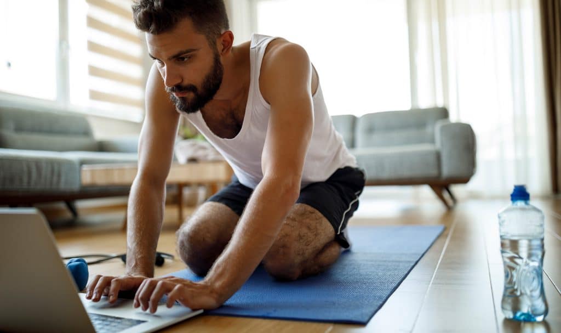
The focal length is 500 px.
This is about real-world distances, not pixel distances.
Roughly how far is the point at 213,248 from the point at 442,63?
4.02 metres

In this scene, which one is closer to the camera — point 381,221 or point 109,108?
point 381,221

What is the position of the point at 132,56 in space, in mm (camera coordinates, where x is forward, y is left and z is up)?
(4965, 1483, 1097)

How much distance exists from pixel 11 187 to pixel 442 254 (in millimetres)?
2159

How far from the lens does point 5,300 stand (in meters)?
0.81

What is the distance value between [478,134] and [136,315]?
4.37 metres

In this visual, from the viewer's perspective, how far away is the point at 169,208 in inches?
172

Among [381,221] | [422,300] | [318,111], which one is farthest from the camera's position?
[381,221]

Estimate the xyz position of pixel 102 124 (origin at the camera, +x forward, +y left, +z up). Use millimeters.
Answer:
(4621, 1656, 388)

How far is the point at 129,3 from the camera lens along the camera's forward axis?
195 inches

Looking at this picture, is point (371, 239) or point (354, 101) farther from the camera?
point (354, 101)

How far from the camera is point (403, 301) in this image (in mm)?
1005

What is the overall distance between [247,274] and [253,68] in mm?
540

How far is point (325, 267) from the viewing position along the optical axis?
1.37m

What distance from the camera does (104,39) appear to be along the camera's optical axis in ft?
15.0

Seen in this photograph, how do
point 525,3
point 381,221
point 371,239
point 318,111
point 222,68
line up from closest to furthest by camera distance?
point 222,68
point 318,111
point 371,239
point 381,221
point 525,3

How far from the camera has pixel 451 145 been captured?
3.30 m

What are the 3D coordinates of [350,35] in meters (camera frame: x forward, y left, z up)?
(5.25, -0.74, 1.38)

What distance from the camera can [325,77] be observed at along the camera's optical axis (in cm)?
535

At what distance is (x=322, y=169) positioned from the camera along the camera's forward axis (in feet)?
4.92

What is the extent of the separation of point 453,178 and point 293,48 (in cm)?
246

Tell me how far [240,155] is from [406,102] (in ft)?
12.9

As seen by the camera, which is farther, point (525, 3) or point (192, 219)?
point (525, 3)
